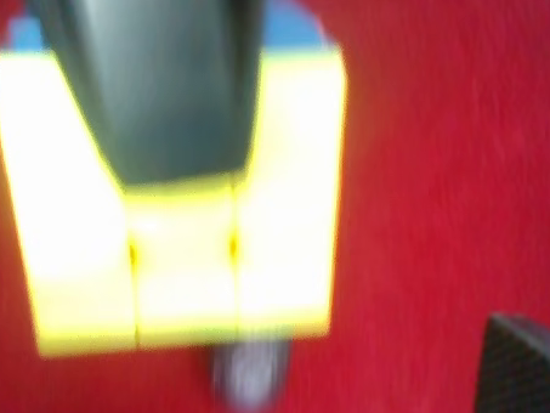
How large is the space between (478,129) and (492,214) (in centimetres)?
5.0

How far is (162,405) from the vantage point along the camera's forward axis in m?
0.370

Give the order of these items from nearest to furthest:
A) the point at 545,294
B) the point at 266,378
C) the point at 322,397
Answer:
the point at 266,378 < the point at 322,397 < the point at 545,294

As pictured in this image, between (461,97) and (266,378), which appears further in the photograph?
(461,97)

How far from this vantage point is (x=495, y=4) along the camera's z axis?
0.462 m

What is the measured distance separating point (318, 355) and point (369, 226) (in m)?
0.077

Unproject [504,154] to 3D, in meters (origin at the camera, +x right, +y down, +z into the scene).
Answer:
(0.133, -0.030, 0.444)

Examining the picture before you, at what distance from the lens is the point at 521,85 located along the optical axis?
45.5 centimetres

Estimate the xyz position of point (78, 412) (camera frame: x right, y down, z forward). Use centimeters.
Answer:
(-9.6, 10.1, 36.1)

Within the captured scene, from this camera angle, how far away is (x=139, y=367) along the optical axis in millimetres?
371

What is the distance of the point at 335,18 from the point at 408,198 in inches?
4.42

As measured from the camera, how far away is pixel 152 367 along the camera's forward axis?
37.2cm

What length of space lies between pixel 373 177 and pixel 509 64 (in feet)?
0.372

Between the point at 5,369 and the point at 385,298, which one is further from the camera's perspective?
the point at 385,298

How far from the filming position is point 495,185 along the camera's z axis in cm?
43.8

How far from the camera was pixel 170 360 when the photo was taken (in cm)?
37.5

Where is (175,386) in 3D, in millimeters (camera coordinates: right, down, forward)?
(-50, 91, 374)

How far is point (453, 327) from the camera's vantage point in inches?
16.31

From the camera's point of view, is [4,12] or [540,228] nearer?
[4,12]

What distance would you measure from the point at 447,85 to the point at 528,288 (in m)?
0.125

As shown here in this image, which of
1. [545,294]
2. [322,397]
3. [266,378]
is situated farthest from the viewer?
[545,294]

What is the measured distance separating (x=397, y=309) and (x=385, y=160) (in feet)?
0.274

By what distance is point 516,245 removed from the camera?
1.423 ft
